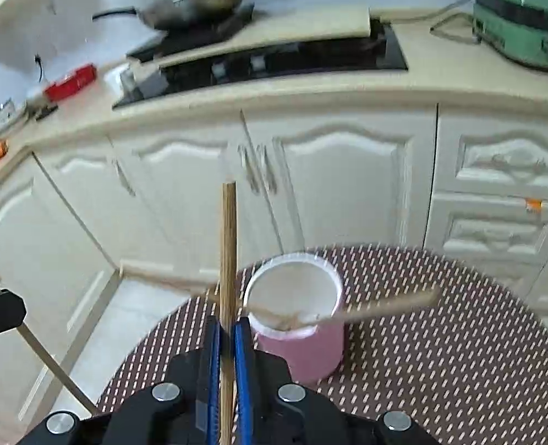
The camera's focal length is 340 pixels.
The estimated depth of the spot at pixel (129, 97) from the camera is 855 mm.
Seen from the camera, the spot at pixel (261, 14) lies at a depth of 937 mm.
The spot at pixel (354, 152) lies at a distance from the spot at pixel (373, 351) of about 464 mm.
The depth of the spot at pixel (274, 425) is 70 mm.
